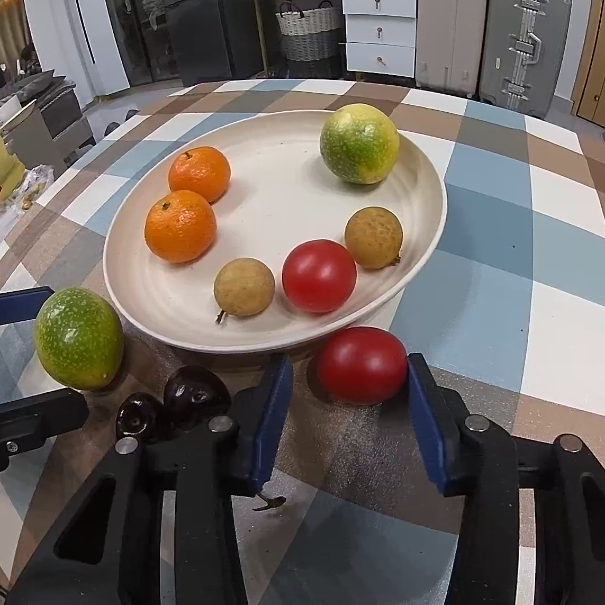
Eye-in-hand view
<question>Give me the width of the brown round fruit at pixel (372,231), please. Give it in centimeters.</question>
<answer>3.0</answer>
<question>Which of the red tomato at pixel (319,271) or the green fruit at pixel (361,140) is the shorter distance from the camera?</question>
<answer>red tomato</answer>
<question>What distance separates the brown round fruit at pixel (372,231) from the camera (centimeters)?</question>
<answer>16.0</answer>
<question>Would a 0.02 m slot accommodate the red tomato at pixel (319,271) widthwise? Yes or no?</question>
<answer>No</answer>
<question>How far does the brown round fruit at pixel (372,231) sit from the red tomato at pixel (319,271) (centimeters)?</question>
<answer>3.8</answer>
